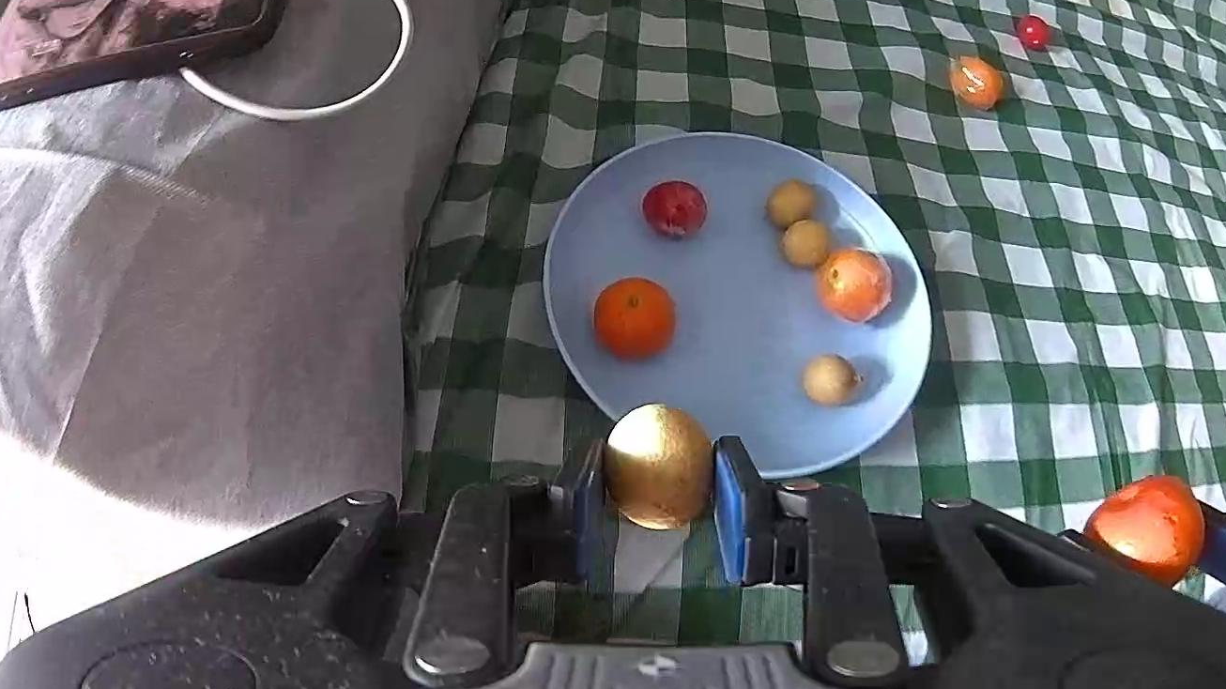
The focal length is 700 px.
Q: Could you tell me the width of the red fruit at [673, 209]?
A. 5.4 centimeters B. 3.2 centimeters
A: B
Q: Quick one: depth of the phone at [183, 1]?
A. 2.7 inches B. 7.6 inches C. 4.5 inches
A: B
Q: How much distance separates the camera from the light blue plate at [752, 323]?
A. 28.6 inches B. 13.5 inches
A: B
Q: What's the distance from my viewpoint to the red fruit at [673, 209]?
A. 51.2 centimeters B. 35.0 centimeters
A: B
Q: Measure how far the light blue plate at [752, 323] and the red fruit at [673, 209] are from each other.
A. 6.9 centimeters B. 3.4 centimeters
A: A
